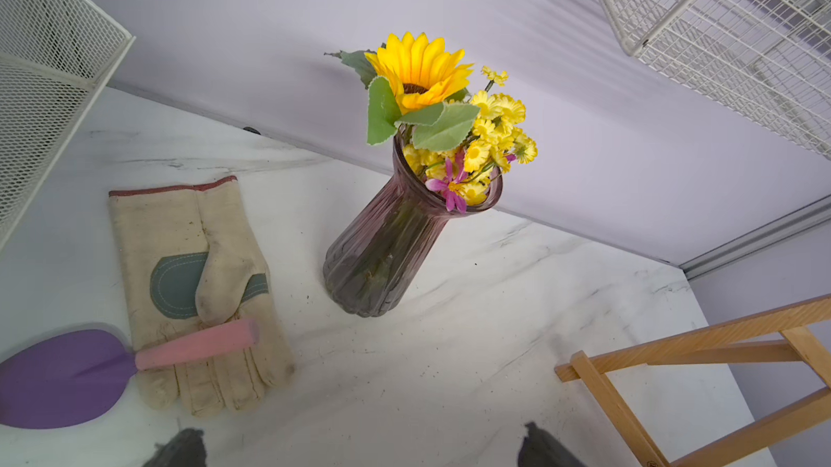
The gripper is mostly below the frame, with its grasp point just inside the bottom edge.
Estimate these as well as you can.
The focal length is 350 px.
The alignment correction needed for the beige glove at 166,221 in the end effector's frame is 21.9 cm to the left and 5.7 cm down.
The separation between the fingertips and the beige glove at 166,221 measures 36.8 cm.
